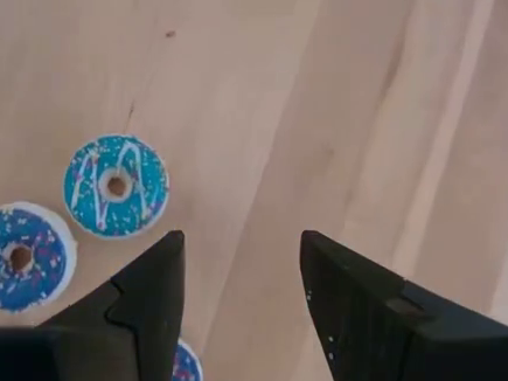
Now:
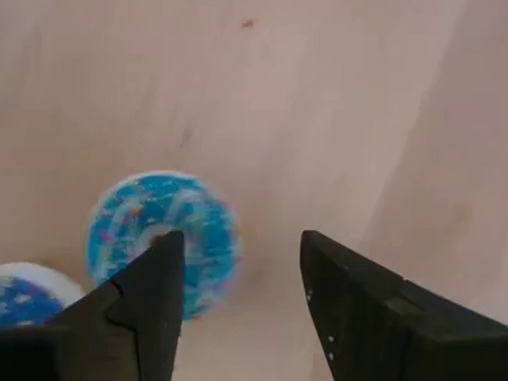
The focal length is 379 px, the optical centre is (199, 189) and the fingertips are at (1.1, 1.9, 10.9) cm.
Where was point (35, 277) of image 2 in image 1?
[30, 209]
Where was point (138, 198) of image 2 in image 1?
[97, 150]
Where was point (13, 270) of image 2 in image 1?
[15, 205]
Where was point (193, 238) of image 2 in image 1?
[134, 175]
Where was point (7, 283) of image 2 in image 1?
[12, 212]
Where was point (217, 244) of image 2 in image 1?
[151, 178]
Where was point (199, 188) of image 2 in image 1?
[138, 142]
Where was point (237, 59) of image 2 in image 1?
[164, 57]
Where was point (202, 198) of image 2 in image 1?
[140, 148]
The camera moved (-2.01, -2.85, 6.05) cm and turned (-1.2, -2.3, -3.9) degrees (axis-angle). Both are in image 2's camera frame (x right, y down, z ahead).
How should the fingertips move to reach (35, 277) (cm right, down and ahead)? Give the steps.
Match in image 1: (30, 209)
Lens distortion: small
Without the rotation = (30, 209) rotated by (1.2, 2.3, 3.9) degrees = (47, 190)
Disparity in y = 190 − 277 = -87 px
Pixels from centre = 190 − 189 = 1 px
Depth = (focal length × move down − pixels from centre × move ahead) ÷ disparity = (379 × (-2.85) − 1 × 6.05) ÷ (-87) = (-1080.15 − 6.05) ÷ (-87) = -1086.2 ÷ (-87) = 12.5 cm
Right of the camera = (x − centre x) × depth ÷ focal length = (35 − 199) × 12.5 ÷ 379 = -5.4 cm
Down from the camera = (y − centre y) × depth ÷ focal length = (277 − 189) × 12.5 ÷ 379 = 2.9 cm
From the fingertips = (right, down, depth) − fingertips = (-5.4, 2.9, 12.5) − (1.1, 1.9, 10.9) = (-6.5, 1.0, 1.6) cm
Would closing now pinch that exact spot? no
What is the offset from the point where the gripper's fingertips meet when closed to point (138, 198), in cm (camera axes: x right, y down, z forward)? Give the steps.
Match in image 1: (97, 150)
Lens distortion: small
Without the rotation = (97, 150) rotated by (1.2, 2.3, 3.9) degrees = (116, 136)
Disparity in y = 136 − 198 = -62 px
Pixels from centre = 136 − 189 = -53 px
Depth = (focal length × move down − pixels from centre × move ahead) ÷ disparity = (379 × (-2.85) − (-53) × 6.05) ÷ (-62) = (-1080.15 − (-320.65)) ÷ (-62) = -759.5 ÷ (-62) = 12.2 cm
Right of the camera = (x − centre x) × depth ÷ focal length = (138 − 199) × 12.2 ÷ 379 = -2.0 cm
Down from the camera = (y − centre y) × depth ÷ focal length = (198 − 189) × 12.2 ÷ 379 = 0.3 cm
From the fingertips = (right, down, depth) − fingertips = (-2.0, 0.3, 12.2) − (1.1, 1.9, 10.9) = (-3.1, -1.6, 1.3) cm
Would closing now pinch that exact spot? no
